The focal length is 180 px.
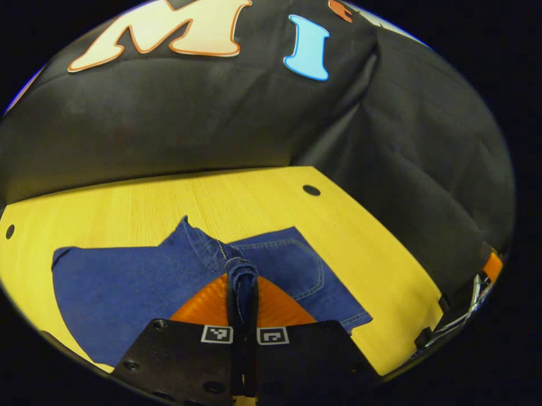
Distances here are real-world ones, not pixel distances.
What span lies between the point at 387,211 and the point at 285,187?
0.501 m

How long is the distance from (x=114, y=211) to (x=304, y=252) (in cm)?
35.4

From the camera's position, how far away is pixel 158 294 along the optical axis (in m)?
0.154

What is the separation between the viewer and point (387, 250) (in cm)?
35.5

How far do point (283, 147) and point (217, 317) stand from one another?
0.497 metres

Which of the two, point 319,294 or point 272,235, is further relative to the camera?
point 272,235

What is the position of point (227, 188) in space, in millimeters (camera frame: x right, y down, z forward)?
(-98, -39, 397)

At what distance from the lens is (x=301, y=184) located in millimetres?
498

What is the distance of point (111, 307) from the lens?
110 mm

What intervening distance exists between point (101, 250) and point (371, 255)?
49.1cm

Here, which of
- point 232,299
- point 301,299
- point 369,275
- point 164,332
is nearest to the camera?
point 164,332

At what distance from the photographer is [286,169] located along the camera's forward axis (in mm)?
552

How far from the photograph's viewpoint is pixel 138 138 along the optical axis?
263 millimetres

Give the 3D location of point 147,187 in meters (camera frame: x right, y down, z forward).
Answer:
(-0.267, -0.041, 0.327)

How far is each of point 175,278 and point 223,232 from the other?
124 millimetres

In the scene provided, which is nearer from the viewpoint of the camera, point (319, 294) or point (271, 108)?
point (319, 294)

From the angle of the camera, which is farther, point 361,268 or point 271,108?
point 271,108

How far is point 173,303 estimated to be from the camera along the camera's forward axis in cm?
15.0

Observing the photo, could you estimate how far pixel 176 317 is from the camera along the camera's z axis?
6.7cm

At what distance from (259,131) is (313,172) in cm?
25.7

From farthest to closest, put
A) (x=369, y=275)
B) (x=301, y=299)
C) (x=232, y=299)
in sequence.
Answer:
1. (x=369, y=275)
2. (x=301, y=299)
3. (x=232, y=299)

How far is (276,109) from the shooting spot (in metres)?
0.389

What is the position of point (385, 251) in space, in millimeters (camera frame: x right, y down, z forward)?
(272, 125, 349)
